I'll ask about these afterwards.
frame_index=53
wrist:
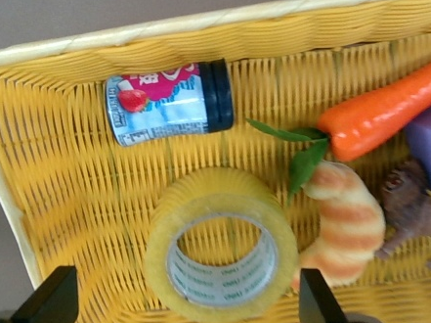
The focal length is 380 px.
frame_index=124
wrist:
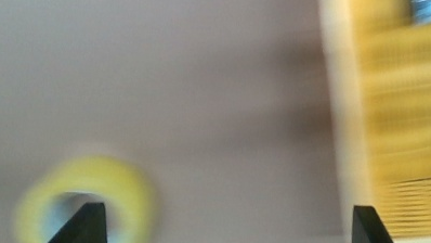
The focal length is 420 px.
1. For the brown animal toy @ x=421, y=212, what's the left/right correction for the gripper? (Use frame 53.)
Probably 0.169 m right.
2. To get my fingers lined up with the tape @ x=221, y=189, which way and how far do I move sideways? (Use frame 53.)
0.015 m right, approximately.
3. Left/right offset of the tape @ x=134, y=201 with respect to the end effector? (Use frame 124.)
Just about 0.113 m left.
